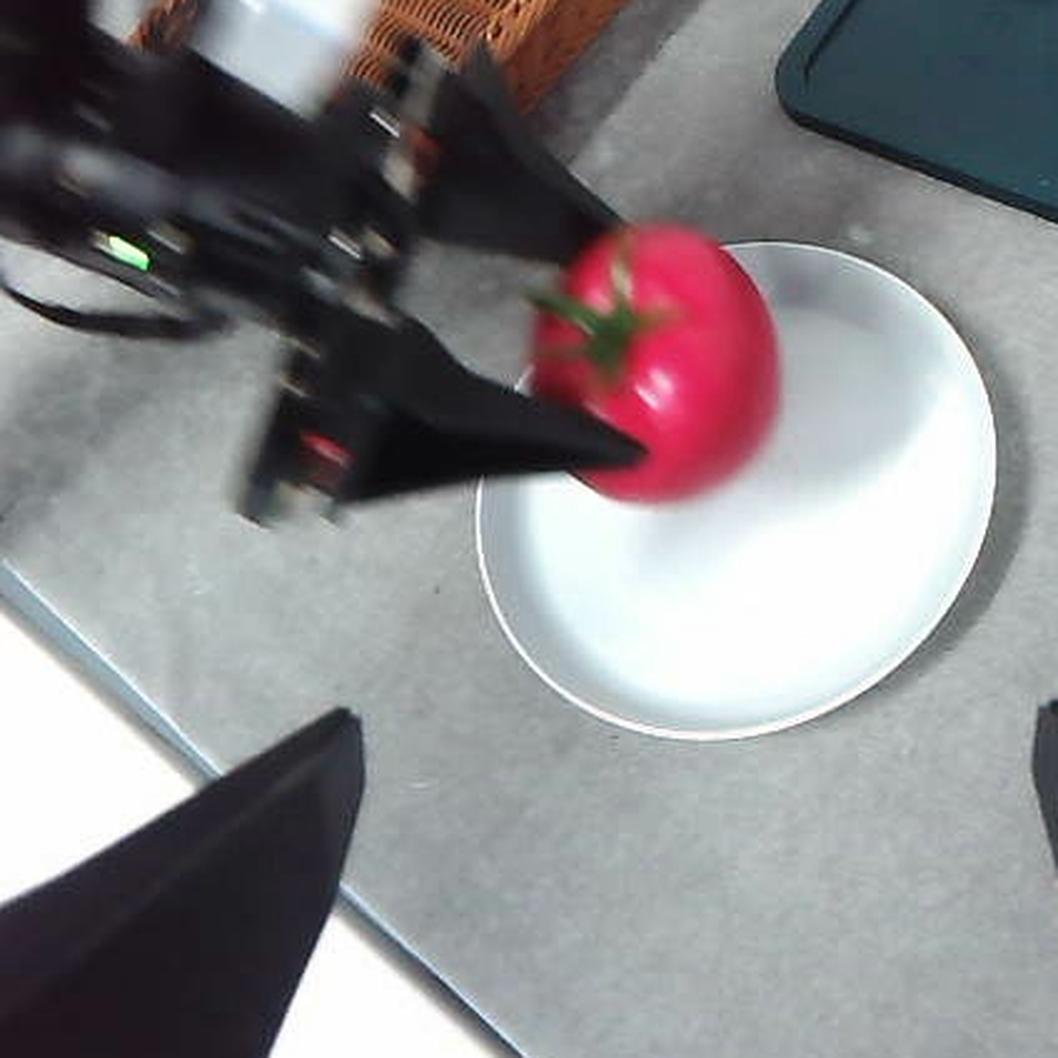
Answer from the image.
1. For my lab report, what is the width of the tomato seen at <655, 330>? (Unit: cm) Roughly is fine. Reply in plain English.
In reality, the tomato seen at <655, 330> is 6 centimetres wide.
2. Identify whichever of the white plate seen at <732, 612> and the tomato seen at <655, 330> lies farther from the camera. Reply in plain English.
Comparing the tomato seen at <655, 330> and the white plate seen at <732, 612>, the more distant object is the white plate.
